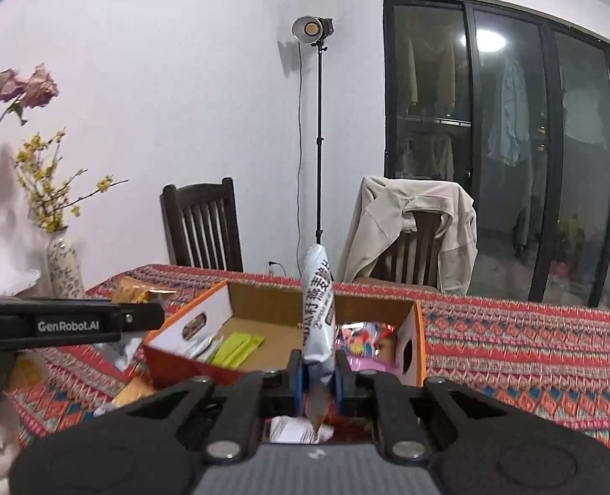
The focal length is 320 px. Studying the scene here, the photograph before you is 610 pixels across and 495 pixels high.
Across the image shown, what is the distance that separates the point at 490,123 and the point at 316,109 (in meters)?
1.273

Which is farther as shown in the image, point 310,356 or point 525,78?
point 525,78

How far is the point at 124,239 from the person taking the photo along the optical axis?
791 millimetres

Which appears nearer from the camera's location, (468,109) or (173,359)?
(173,359)

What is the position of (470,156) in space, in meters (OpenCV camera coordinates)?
(1.061, -0.622, 1.783)

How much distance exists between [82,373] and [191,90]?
99.1 cm

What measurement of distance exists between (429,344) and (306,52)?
184.8 cm

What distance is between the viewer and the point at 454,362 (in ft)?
1.304

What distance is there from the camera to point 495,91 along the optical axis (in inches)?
64.95

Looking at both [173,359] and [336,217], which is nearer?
[173,359]

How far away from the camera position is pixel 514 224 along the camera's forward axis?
1995 mm

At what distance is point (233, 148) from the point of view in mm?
1304

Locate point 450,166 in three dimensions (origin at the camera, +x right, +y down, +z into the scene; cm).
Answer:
(95.8, -56.1, 189.6)

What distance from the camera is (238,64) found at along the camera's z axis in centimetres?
125.4

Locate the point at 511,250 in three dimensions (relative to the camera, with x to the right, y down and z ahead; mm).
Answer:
(1561, -15, 2027)

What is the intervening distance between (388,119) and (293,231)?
93.2 centimetres

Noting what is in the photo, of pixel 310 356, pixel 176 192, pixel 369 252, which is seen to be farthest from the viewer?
pixel 369 252

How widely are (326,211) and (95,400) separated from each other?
1.697 metres

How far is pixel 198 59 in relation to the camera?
99.3cm

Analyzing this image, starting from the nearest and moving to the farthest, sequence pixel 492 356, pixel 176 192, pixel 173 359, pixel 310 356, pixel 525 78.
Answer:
1. pixel 310 356
2. pixel 173 359
3. pixel 492 356
4. pixel 176 192
5. pixel 525 78

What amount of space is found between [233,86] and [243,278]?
95.8 centimetres

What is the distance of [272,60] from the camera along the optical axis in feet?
5.125

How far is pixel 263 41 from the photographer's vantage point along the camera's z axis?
1.439 meters
